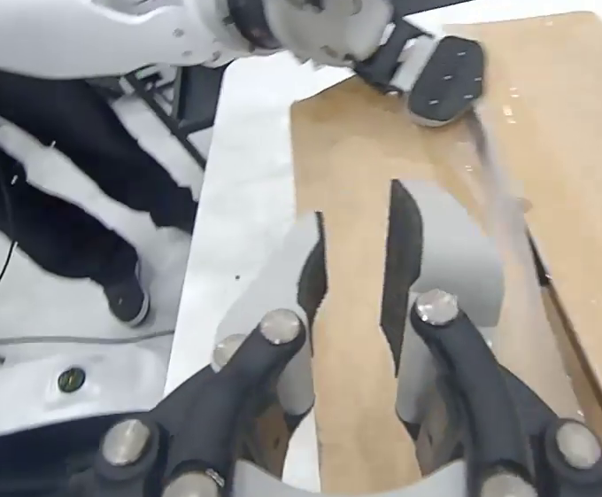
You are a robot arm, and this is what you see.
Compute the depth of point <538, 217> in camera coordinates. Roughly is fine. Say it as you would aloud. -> Twenty centimetres.
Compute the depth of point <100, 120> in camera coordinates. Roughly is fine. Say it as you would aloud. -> Eighty-five centimetres.
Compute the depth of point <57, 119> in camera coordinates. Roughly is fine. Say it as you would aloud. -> Eighty centimetres.
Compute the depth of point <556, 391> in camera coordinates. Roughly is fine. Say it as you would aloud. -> Seventeen centimetres.
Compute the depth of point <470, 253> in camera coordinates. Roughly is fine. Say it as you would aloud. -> Nine centimetres.
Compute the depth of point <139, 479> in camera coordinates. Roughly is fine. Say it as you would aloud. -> Seven centimetres.
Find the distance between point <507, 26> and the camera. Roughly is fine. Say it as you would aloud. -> Twenty-seven centimetres.
